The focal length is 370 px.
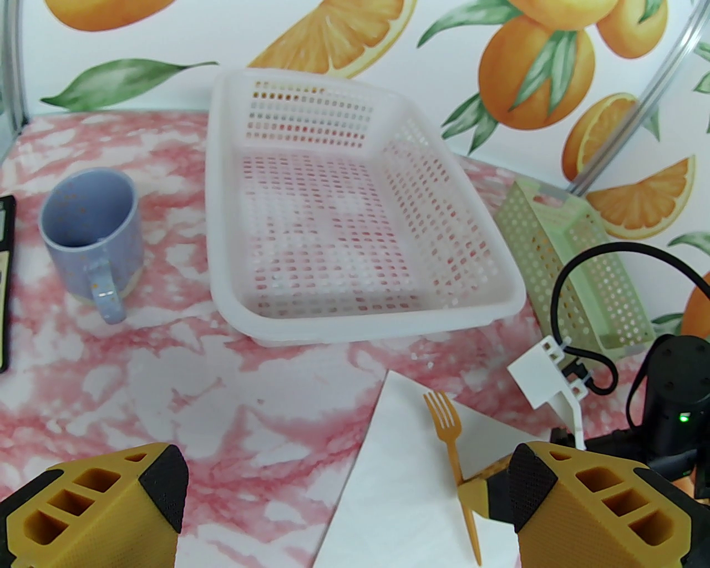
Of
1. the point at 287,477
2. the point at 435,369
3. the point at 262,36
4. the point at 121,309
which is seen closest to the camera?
the point at 121,309

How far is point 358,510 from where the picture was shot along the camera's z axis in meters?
0.260

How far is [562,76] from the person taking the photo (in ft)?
1.697

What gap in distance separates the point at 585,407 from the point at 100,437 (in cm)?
54.2

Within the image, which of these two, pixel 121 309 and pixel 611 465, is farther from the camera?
pixel 121 309

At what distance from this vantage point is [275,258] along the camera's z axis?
36.7 cm

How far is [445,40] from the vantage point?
1.516 ft

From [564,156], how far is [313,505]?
2.709 feet

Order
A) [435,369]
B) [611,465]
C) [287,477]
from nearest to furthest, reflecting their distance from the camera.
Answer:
[611,465] < [287,477] < [435,369]

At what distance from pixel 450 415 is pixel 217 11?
566mm

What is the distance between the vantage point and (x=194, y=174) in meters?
0.403

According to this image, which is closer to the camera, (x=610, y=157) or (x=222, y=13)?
(x=222, y=13)

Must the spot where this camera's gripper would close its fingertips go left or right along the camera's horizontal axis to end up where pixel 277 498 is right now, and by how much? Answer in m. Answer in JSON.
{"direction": "left", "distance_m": 0.047}

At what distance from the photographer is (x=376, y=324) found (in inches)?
9.40

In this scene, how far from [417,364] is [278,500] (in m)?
0.186

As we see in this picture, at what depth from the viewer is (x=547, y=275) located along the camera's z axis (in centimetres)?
43.8

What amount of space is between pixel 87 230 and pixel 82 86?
327 millimetres

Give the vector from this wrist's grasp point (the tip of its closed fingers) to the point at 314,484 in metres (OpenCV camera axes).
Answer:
(-0.020, 0.111, 0.173)

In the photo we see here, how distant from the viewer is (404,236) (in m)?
0.440

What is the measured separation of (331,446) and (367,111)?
40.9 centimetres

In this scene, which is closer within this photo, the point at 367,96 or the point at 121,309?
the point at 121,309

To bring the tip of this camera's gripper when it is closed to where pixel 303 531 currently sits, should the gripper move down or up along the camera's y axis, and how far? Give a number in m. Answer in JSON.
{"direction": "down", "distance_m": 0.143}

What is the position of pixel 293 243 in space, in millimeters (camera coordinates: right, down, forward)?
(-54, -44, 384)

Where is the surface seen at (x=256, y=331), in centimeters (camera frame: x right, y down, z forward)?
(-5.1, 2.6, 21.1)

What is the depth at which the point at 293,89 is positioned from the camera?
1.355 feet

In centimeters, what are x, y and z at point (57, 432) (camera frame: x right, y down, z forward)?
(-23.1, 11.7, 20.8)

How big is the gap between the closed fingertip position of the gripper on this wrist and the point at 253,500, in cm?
20.1
